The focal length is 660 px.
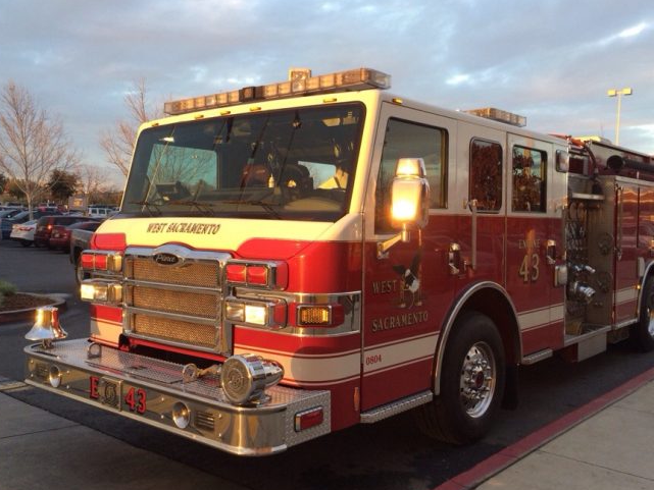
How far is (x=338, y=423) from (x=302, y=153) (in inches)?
66.2

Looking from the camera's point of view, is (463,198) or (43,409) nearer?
(463,198)

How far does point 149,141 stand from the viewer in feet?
17.4

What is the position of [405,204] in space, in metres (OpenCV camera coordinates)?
(0.44, -0.23, 3.67)

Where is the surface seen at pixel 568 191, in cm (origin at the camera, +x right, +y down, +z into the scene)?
(238, -53, 641)

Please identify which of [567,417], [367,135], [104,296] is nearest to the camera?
[367,135]

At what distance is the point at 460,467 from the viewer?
15.3ft

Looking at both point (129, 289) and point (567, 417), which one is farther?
point (567, 417)

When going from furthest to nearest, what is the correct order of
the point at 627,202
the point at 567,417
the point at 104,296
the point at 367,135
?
1. the point at 627,202
2. the point at 567,417
3. the point at 104,296
4. the point at 367,135

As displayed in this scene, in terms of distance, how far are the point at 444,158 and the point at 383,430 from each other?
2.34 metres

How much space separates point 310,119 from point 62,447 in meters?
3.09

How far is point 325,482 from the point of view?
441cm

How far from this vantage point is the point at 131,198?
5175 mm

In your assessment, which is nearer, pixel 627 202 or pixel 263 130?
pixel 263 130

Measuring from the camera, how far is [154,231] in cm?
448

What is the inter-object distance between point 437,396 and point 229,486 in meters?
1.54

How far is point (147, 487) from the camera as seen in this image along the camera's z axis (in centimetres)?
429

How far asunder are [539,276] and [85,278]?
3.77 metres

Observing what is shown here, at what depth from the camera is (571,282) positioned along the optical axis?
6.99m

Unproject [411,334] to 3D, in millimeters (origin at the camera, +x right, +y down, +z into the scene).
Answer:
(556, 589, 4298)

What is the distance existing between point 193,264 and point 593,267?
16.4 ft

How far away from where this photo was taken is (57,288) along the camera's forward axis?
14174mm

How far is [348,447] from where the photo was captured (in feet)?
16.7
